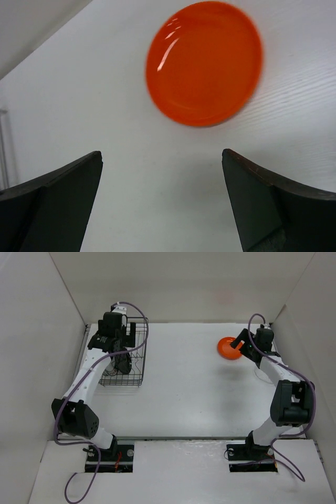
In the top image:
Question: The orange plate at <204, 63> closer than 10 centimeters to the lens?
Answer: no

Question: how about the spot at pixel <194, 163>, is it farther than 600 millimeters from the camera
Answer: no

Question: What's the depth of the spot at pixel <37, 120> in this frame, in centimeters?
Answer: Its depth is about 44.4 centimeters.

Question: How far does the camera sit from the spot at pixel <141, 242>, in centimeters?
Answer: 31.5 centimeters, roughly.

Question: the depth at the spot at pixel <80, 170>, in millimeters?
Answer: Around 112 millimeters.

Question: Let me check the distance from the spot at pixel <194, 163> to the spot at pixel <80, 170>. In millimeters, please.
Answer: That's roughly 180 millimeters.

